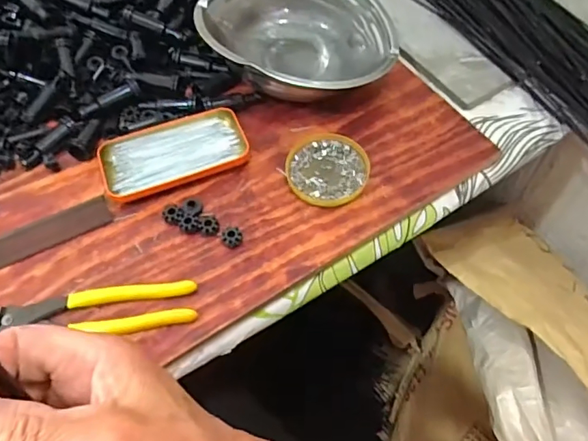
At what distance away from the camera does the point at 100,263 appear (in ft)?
1.543

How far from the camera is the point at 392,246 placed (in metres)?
0.510

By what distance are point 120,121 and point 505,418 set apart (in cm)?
53.7

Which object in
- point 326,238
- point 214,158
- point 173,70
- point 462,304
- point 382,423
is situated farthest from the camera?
point 382,423

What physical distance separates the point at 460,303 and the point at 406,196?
0.345m

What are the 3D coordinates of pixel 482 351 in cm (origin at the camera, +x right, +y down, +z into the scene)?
(24.5, 17.1, 64.3)

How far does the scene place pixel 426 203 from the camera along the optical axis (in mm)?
509

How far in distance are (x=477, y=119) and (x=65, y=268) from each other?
18.25 inches

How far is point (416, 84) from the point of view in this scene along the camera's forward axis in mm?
592

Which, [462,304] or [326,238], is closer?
[326,238]

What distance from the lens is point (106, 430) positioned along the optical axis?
19.0 centimetres

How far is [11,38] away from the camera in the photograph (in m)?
0.528

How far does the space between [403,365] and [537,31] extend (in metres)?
0.706

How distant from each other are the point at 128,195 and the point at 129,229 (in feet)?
0.120

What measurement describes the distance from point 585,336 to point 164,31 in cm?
64.3

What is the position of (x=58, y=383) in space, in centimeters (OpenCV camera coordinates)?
(-10.2, 7.1, 22.1)

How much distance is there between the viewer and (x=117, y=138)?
1.719 feet

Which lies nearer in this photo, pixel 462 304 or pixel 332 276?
pixel 332 276

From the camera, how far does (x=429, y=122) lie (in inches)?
22.01

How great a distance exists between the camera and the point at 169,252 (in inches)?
18.66

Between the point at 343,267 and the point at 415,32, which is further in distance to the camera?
the point at 415,32

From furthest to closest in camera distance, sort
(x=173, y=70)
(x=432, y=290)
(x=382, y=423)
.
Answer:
(x=382, y=423), (x=432, y=290), (x=173, y=70)

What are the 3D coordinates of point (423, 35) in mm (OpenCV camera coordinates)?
(164, -235, 631)
